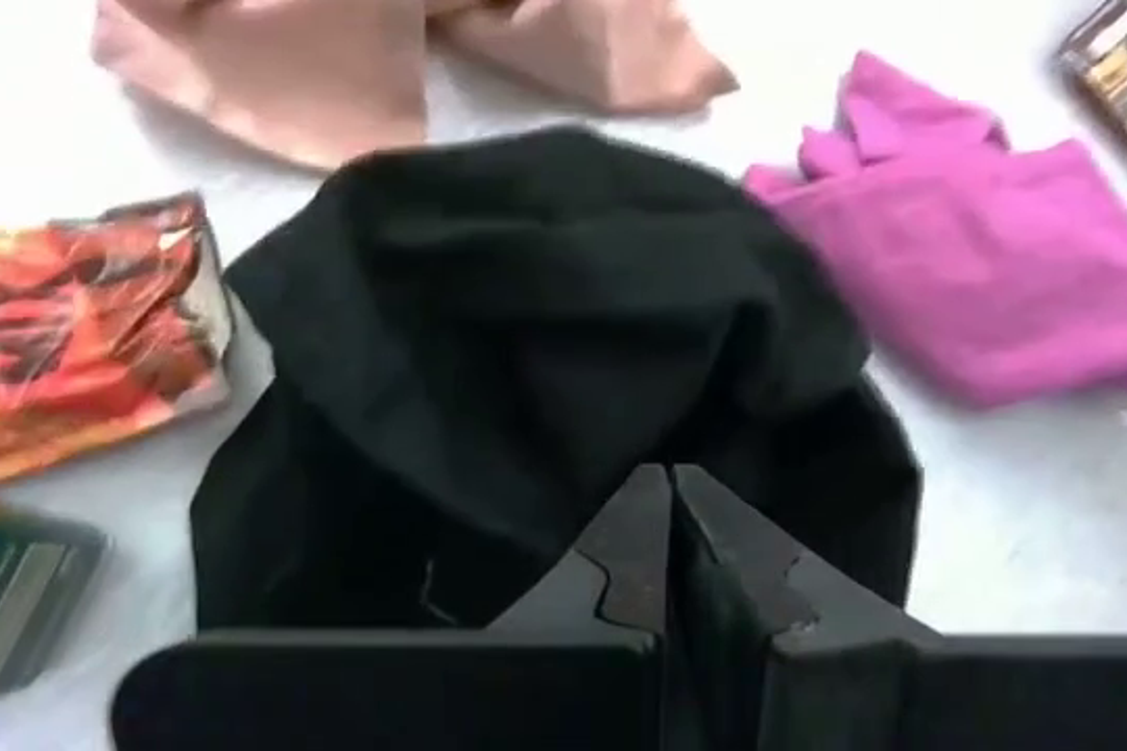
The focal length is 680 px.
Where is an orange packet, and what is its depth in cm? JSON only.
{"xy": [65, 345], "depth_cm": 18.2}
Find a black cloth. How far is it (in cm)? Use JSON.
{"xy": [545, 376], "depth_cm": 16.0}
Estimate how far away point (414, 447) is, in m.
0.144
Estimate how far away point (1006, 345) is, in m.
0.275
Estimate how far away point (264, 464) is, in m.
0.191
